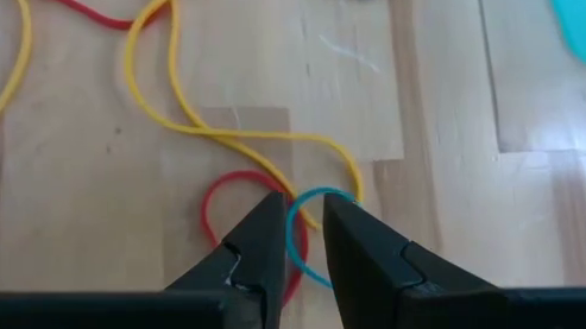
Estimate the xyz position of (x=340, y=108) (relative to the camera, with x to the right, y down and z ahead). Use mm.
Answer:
(17, -20, 140)

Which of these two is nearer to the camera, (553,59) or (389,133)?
(389,133)

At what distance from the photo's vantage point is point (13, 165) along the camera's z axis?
4.26 inches

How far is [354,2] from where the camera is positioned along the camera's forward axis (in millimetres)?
146

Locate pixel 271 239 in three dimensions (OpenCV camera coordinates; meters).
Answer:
(-0.004, 0.015, 0.077)

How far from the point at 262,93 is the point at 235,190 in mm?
34

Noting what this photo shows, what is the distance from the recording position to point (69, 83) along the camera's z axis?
0.375 ft

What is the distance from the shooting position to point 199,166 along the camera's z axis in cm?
12.4

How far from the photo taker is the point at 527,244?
0.16m

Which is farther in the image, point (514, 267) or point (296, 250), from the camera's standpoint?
point (514, 267)

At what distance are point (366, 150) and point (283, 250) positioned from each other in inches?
2.73

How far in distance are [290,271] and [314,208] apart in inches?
0.88

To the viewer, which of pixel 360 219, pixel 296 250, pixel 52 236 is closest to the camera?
pixel 360 219

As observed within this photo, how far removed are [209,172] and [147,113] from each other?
2.7cm

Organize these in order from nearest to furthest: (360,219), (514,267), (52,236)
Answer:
(360,219) < (52,236) < (514,267)

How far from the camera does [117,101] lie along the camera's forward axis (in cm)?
11.8

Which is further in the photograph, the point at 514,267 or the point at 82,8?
the point at 514,267

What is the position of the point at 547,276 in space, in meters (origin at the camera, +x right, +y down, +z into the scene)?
(0.102, 0.045, 0.160)

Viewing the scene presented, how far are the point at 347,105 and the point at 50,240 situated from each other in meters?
0.10

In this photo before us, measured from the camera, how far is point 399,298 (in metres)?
0.06

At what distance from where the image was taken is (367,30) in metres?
0.15

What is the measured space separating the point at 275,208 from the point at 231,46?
2.53 inches

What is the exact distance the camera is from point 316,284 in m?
0.13
